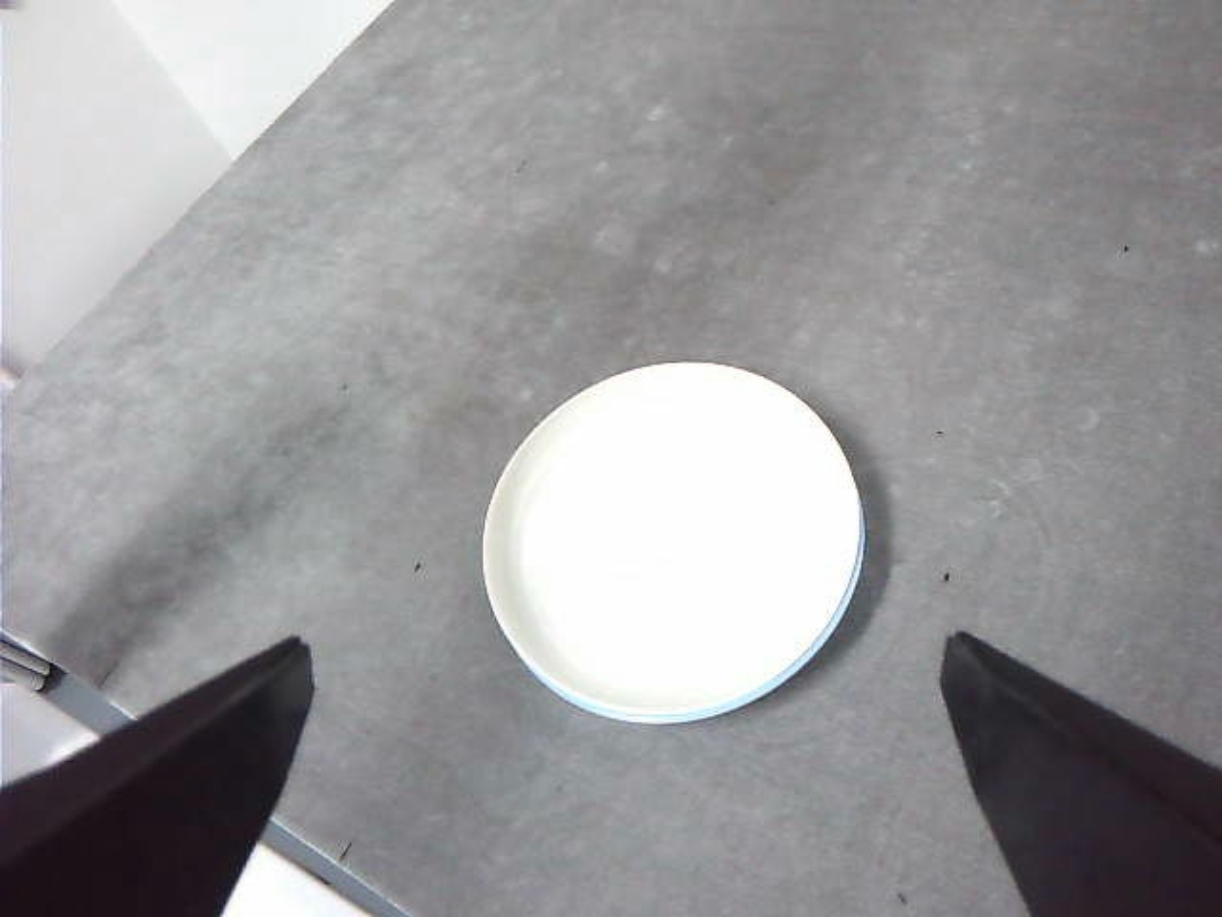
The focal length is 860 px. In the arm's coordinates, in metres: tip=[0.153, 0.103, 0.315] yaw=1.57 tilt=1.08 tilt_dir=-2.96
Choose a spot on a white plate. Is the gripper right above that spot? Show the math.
White plate: pixel (676, 533)
Going straight down, the gripper lands: below the picture
Offset right in the picture ≈ -0.064 m
Offset up in the picture ≈ 0.208 m
Picture right, in the arm's axes = (cos(yaw), sin(yaw)) = (cos(1.57), sin(1.57)) = (0.001, 1.000)
Picture up, in the arm's axes = (-sin(yaw), cos(yaw)) = (-1.000, 0.001)
Move = offset right · picture right + offset up · picture up = -0.064 · (0.001, 1.000) + 0.208 · (-1.000, 0.001) = (-0.208, -0.064) m
New position = tip + move = (0.153, 0.103) + (-0.208, -0.064) = (-0.055, 0.039) m
Distance to move = √((-0.208)² + (-0.064)²) = 0.218 m
Lined up (within 0.02 m)? 0.218 ≥ 0.02, so no
